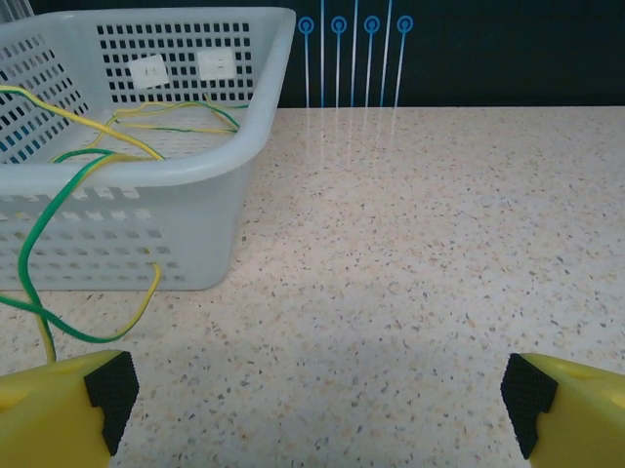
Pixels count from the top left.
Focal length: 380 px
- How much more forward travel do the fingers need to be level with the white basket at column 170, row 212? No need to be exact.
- Around 9 centimetres to go.
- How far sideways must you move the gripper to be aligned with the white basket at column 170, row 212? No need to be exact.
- 7 centimetres to the left or so.
